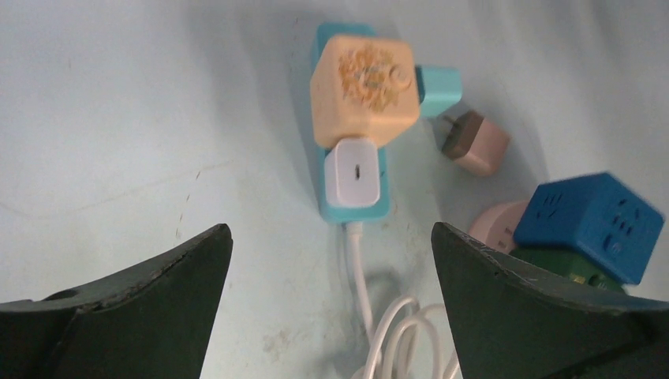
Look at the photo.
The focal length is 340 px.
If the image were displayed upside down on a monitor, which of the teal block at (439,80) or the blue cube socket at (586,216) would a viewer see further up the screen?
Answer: the blue cube socket
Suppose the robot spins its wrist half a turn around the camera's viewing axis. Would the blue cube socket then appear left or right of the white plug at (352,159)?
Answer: left
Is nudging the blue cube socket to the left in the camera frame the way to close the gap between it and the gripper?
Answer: yes
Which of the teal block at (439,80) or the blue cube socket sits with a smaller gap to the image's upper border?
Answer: the teal block
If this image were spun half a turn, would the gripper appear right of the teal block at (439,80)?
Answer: yes
